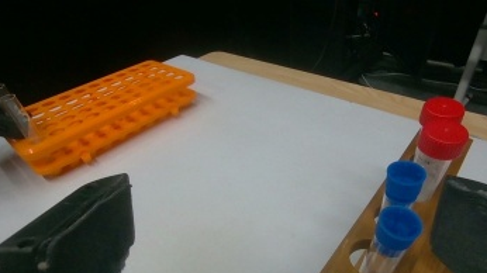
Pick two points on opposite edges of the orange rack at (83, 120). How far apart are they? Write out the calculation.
Physical size ≈ 23.4 cm
Edge pixels: (16, 150), (193, 81)
Size in the image = sqrt((193 - 16)^2 + (150 - 81)^2) = 190 px
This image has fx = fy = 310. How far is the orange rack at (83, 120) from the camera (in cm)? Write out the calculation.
Distance from the camera = focal length * physical size / size in the image = 310 * 23.4 / 190 = 38.2 cm
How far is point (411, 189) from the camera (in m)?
0.14
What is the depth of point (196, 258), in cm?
26.1
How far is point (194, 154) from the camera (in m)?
0.38
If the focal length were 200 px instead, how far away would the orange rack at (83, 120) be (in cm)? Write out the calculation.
Distance from the camera = focal length * physical size / size in the image = 200 * 23.4 / 190 = 24.6 cm
